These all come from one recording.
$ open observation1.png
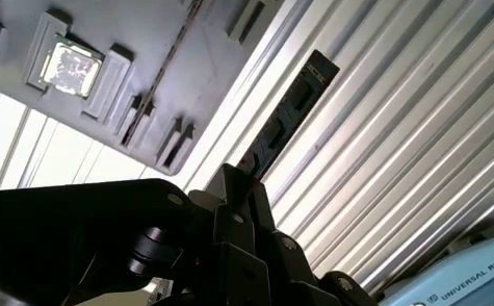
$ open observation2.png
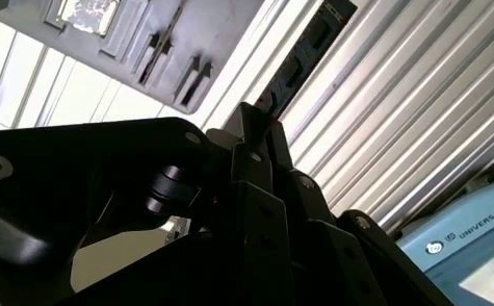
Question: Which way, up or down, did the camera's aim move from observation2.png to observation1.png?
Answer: up

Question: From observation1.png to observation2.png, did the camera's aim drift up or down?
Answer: down

